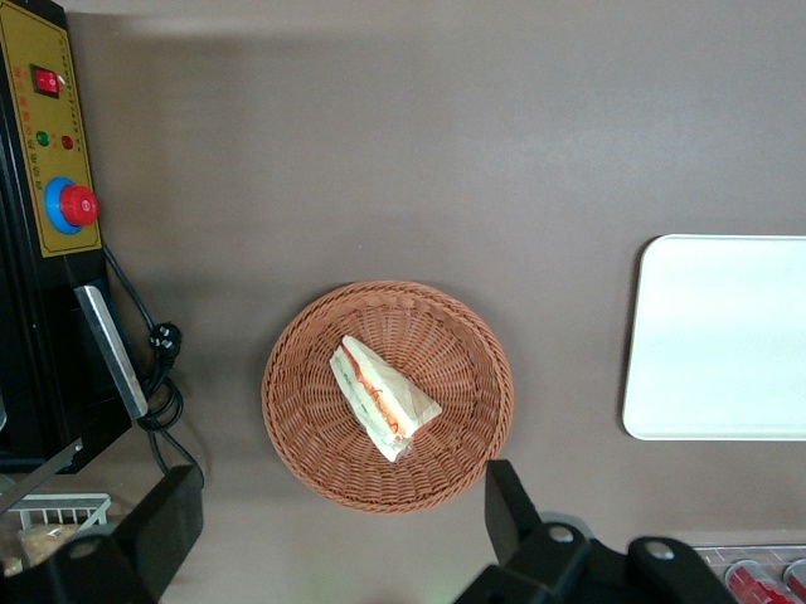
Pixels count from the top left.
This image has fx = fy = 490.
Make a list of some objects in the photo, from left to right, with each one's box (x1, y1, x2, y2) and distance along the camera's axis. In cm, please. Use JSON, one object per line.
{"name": "black and yellow machine", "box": [0, 0, 131, 472], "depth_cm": 49.3}
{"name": "brown wicker basket", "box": [262, 281, 514, 513], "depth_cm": 58.8}
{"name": "wrapped sandwich", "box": [330, 336, 442, 462], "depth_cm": 51.4}
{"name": "white tray", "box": [623, 235, 806, 440], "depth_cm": 60.8}

